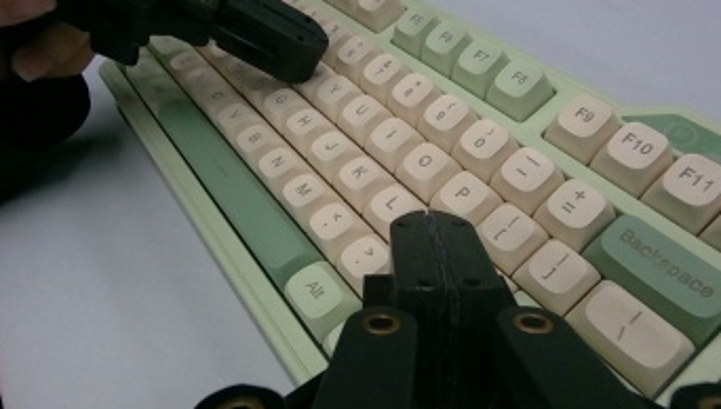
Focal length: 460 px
**Find the depth of point 422,15. (Unit: inches)**
Point 422,15 sits about 7.5 inches away.

**From point 599,157, how far is point 405,55 (inches)?**
3.6 inches

**Point 224,93 and point 599,157: which one is nearer to the camera?**
It looks like point 599,157 is nearer.

**Answer this for the image: point 715,369 closer to the camera than point 110,405?**
yes

**How far is point 106,382 from point 224,93 (inches)?**
I'd say 4.9 inches.

**How long would a straight line from point 715,369 to point 110,405 be (inches)?**
Best guess: 7.4 inches.

**How far off is point 106,382 from whoever took this picture (inches)?**
Close to 6.7 inches.

